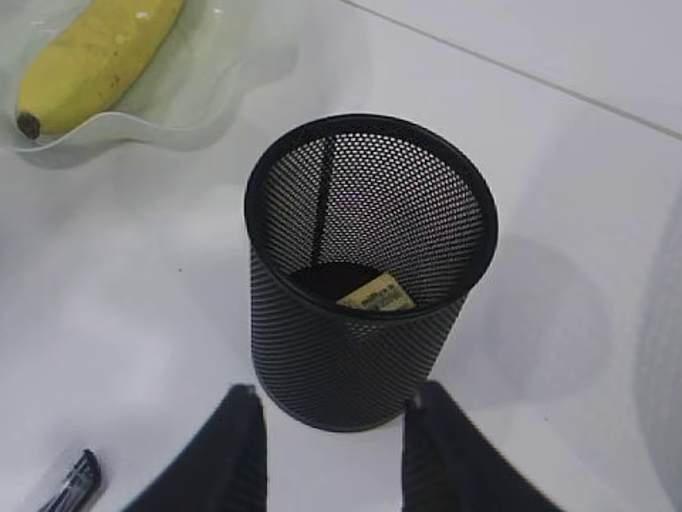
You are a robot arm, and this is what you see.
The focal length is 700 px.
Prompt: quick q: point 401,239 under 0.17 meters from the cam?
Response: nope

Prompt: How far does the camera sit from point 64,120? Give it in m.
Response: That's 0.32 meters.

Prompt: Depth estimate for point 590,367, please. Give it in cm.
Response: I'd estimate 32 centimeters.

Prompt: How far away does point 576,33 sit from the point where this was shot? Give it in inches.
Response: Close to 18 inches.

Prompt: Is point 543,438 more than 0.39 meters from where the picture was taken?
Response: nope

